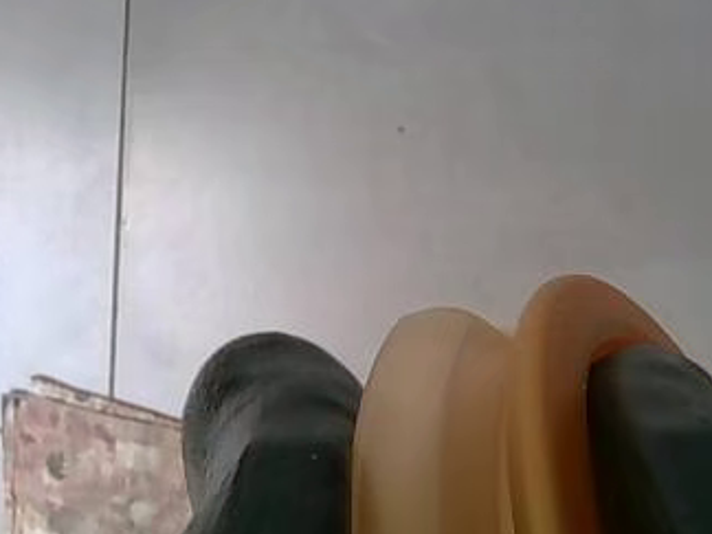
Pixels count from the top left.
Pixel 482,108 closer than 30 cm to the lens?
no
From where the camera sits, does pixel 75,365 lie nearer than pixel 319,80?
no
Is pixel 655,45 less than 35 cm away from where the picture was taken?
no
